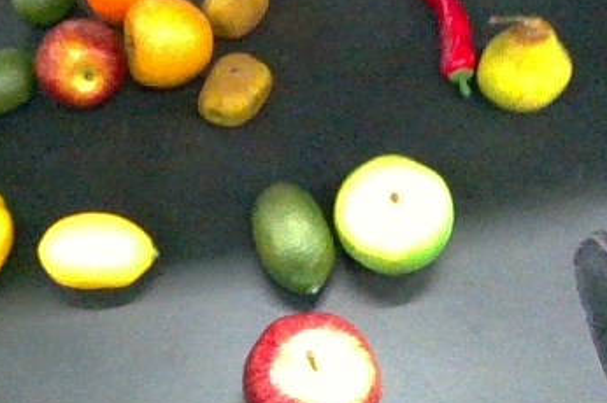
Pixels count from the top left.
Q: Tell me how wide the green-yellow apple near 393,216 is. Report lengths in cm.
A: roughly 8 cm
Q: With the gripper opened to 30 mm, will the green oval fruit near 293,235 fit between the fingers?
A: no
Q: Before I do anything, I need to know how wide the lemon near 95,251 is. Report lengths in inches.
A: roughly 2 in
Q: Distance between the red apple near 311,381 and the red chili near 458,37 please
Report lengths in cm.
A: roughly 36 cm
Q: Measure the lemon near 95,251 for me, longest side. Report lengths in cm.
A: roughly 9 cm
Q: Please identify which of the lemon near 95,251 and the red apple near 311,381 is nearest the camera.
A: the red apple
